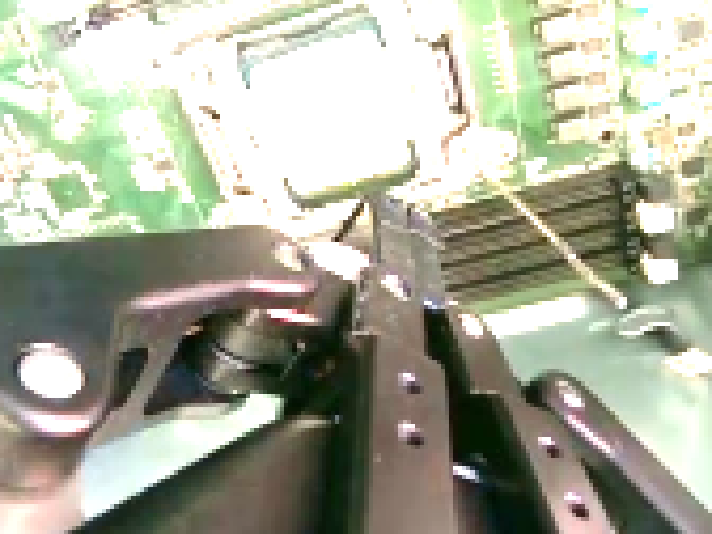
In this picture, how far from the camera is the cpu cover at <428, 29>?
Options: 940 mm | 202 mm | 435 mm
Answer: 202 mm
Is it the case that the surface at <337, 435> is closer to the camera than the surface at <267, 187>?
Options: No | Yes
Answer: Yes
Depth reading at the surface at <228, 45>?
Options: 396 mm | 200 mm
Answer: 200 mm
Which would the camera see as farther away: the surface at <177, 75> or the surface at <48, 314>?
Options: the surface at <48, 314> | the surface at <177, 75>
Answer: the surface at <177, 75>
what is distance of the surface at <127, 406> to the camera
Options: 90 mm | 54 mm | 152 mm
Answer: 90 mm
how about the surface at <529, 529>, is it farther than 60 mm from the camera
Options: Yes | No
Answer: Yes
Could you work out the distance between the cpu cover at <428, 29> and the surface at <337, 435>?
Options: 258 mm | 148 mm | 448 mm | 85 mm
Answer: 148 mm
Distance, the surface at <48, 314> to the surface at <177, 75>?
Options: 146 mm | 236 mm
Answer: 146 mm
